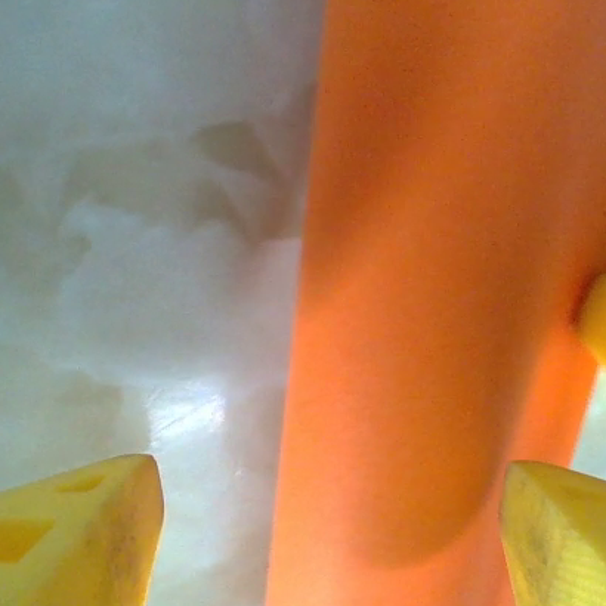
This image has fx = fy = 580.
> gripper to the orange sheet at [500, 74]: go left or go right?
right
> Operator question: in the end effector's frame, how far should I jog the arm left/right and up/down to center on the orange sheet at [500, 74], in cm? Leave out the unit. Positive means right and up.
(2.9, 5.9)
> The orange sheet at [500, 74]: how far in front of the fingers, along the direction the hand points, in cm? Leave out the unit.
3.8
